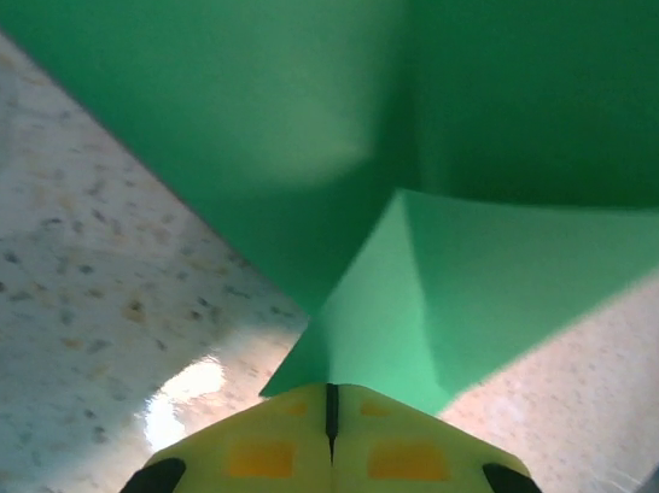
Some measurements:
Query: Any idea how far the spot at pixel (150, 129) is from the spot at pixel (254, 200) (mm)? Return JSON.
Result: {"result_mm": 26}
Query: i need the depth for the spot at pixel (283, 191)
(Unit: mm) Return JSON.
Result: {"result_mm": 105}
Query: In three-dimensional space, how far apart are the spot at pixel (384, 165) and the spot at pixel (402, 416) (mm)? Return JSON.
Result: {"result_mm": 67}
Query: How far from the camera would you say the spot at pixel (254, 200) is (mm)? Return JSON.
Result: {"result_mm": 101}
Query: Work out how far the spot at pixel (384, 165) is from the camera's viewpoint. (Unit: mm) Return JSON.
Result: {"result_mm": 123}
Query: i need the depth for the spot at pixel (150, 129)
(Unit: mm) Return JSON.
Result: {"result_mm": 84}
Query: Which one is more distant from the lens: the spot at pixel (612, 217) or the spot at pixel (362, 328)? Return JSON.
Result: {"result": "spot at pixel (362, 328)"}
